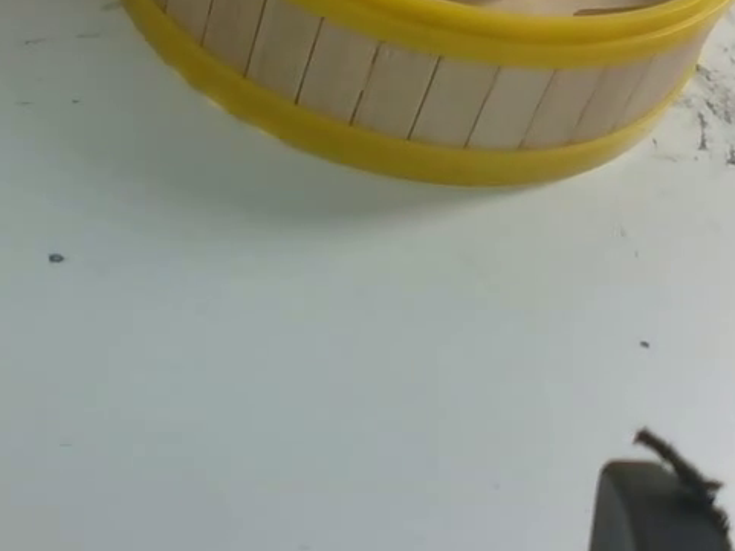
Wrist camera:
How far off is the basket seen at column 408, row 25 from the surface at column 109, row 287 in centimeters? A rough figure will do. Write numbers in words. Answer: Eleven centimetres.
